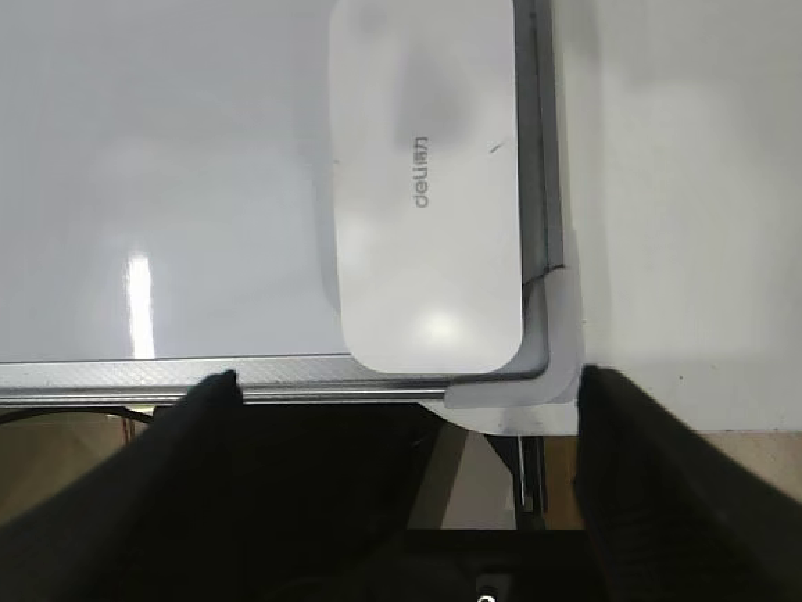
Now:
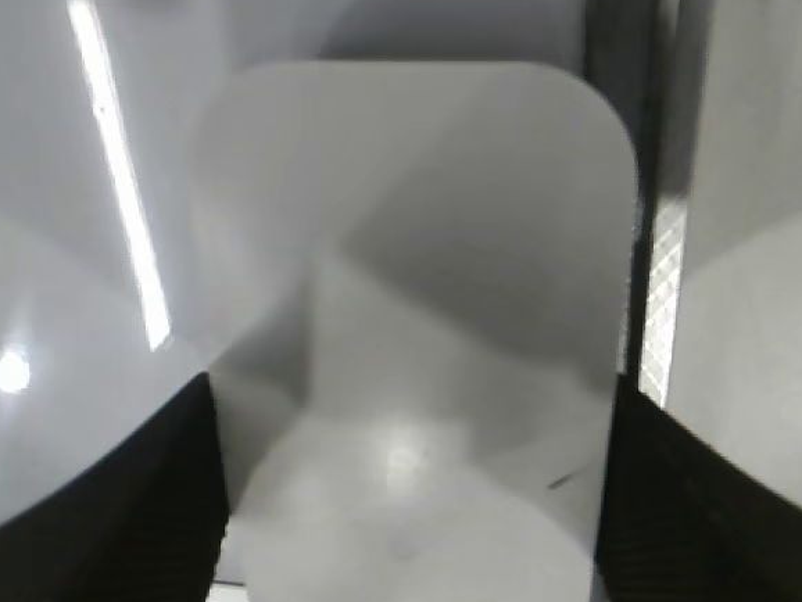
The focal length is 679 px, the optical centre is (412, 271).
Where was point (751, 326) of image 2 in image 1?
[601, 144]
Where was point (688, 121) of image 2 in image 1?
[551, 35]
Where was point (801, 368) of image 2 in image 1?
[631, 166]
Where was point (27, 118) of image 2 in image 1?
[239, 55]
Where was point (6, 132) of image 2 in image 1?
[227, 63]
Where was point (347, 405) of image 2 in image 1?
[392, 123]
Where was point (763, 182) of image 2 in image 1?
[591, 64]
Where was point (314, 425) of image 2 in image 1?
[375, 136]
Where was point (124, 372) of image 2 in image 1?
[261, 201]
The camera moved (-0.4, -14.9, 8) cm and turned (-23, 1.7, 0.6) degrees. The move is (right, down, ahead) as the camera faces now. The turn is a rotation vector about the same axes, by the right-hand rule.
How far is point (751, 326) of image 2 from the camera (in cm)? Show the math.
Same point in image 1: (601, 144)
Lens distortion: small
With the camera's turn undone = (601, 144) rotated by (23, -1.7, -0.6) degrees = (608, -180)
Shift in y = -180 - 326 = -506 px
Pixels from centre = -180 - 271 = -451 px
Depth = (focal length * move down - pixels from centre * move ahead) / shift = (679 * (-14.9) - (-451) * 8) / (-506) = (-10117.1 - (-3608)) / (-506) = -6509.1 / (-506) = 12.9 cm
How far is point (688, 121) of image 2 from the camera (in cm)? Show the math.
Same point in image 1: (551, 35)
Lens distortion: small
With the camera's turn undone = (551, 35) rotated by (23, -1.7, -0.6) degrees = (560, -343)
Shift in y = -343 - 121 = -464 px
Pixels from centre = -343 - 271 = -614 px
Depth = (focal length * move down - pixels from centre * move ahead) / shift = (679 * (-14.9) - (-614) * 8) / (-464) = (-10117.1 - (-4912)) / (-464) = -5205.1 / (-464) = 11.2 cm
